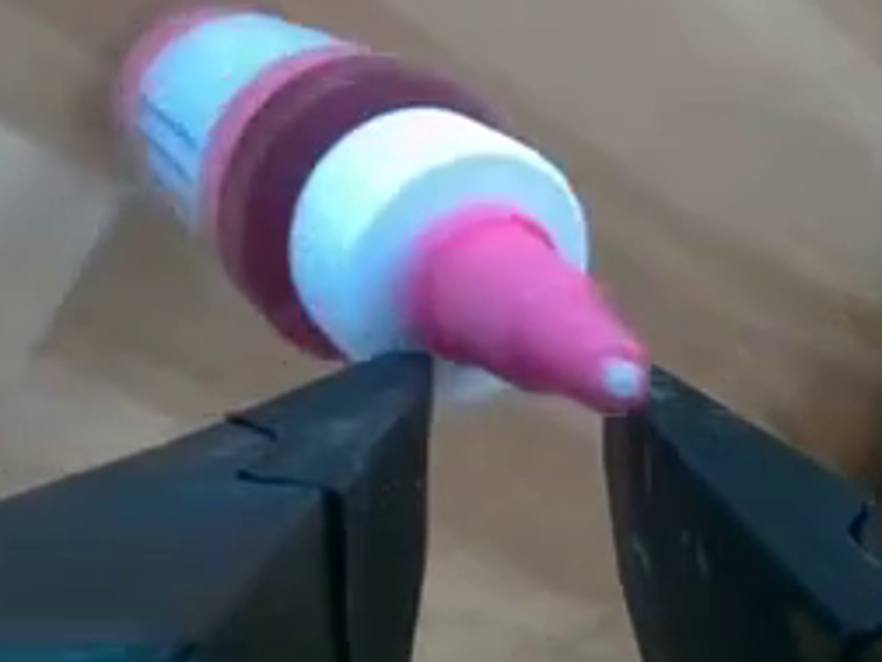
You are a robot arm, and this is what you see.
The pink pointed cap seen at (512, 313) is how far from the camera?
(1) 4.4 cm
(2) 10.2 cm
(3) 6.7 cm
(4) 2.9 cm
2
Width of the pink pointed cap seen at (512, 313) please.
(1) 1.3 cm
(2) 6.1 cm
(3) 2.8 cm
1
